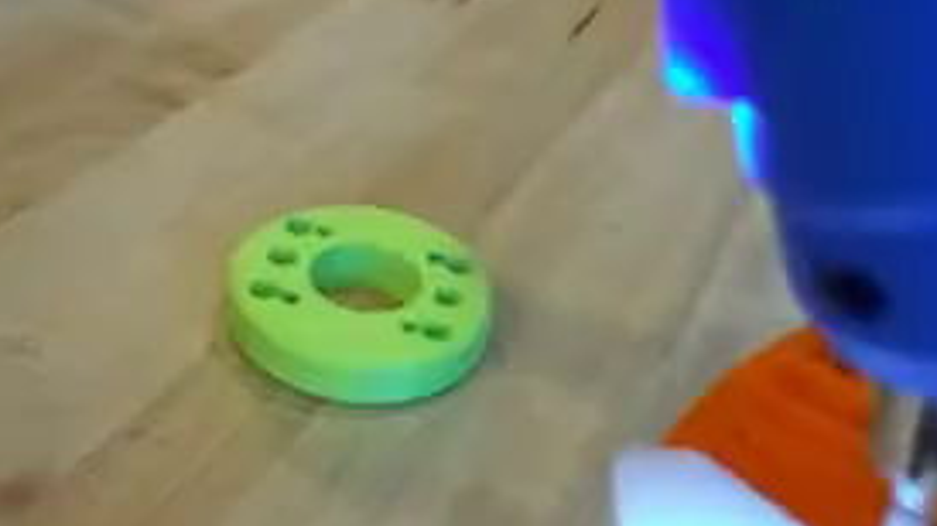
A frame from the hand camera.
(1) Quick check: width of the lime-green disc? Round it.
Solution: 9 centimetres
